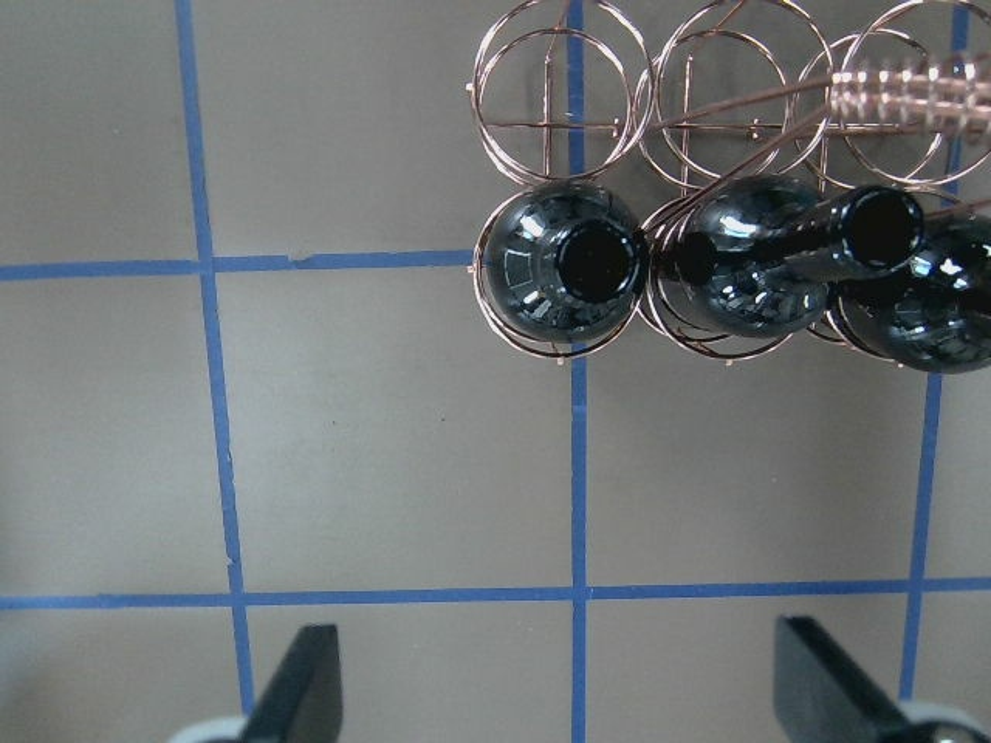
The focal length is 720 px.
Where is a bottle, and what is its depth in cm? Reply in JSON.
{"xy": [565, 263], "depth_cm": 21.6}
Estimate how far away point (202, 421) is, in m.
0.489
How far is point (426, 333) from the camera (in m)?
0.477
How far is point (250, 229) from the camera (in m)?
0.466
